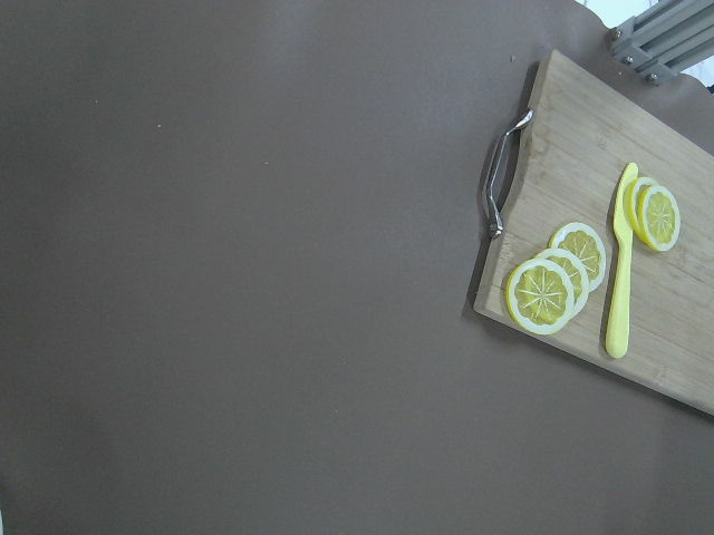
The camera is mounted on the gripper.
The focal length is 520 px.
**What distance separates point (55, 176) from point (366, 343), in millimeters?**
222mm

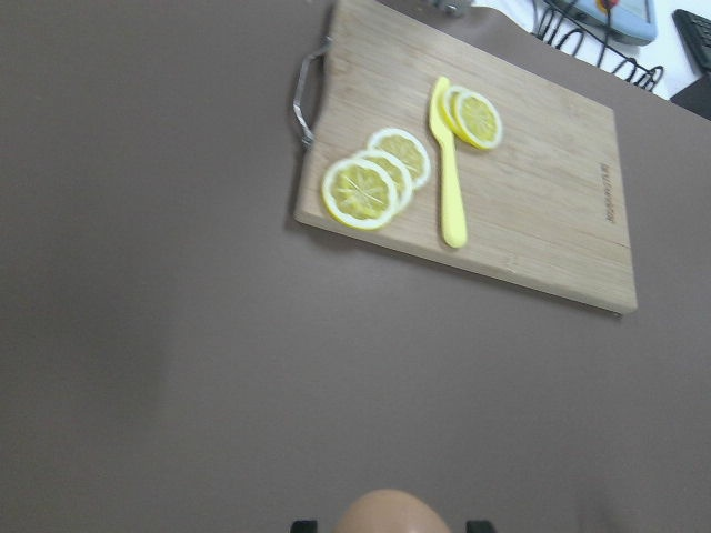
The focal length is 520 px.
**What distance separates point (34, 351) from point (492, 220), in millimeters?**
342mm

